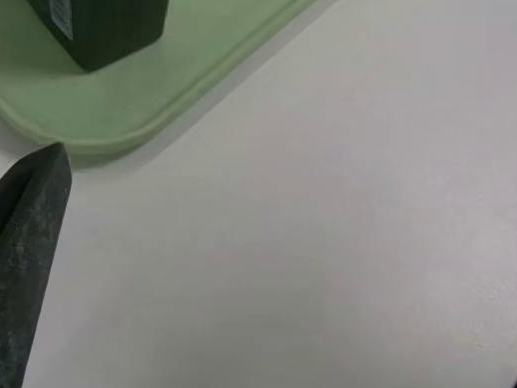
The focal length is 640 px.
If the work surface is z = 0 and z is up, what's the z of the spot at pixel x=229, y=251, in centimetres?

0.0 cm

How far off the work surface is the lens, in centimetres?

19.6 cm

